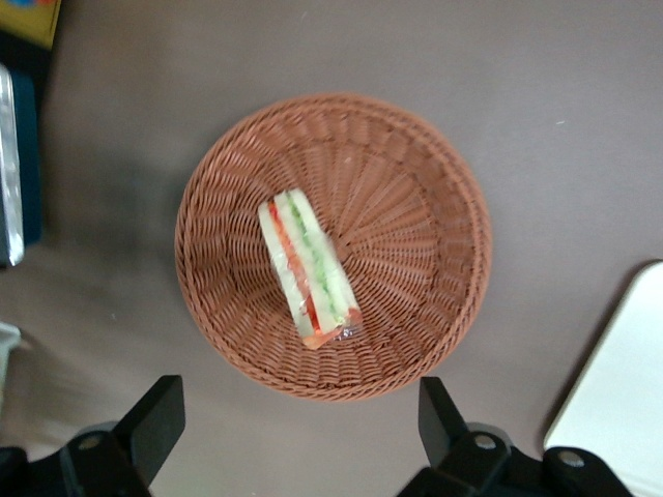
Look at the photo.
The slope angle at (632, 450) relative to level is 1 deg.
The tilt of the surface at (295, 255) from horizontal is 44 deg.
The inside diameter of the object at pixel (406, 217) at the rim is 27.4 cm.
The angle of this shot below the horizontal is 78 deg.
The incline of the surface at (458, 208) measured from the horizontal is 62 deg.
